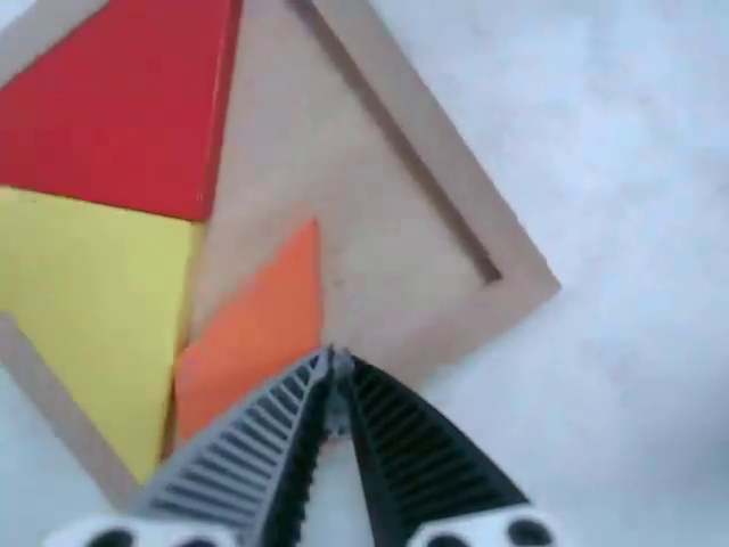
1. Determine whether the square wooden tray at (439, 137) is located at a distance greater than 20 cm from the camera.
Nope.
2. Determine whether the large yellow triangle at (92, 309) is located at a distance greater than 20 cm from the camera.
Nope.
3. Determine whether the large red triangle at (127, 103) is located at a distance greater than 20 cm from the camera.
Nope.
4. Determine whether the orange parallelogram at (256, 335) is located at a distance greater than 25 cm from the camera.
Nope.
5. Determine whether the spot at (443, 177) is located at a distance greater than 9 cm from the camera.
Yep.
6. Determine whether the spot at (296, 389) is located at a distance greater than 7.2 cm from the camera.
Yep.
